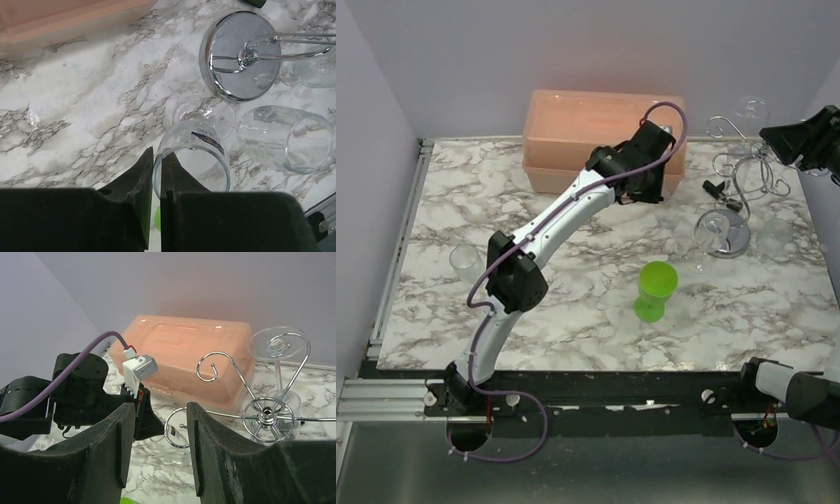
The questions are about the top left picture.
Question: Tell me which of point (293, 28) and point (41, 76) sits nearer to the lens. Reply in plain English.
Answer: Point (41, 76), I think.

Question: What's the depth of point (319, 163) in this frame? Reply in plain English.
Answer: Looks like 19.5 cm.

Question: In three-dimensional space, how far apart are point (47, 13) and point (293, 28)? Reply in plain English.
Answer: Roughly 39.5 cm.

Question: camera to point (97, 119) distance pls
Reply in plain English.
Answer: Looks like 30.7 cm.

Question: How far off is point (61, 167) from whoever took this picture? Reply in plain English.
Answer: It's about 30.4 cm away.

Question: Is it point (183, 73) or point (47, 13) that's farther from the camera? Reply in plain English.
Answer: I think point (183, 73).

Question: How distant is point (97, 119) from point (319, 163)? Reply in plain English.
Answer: It comes to 27.9 cm.

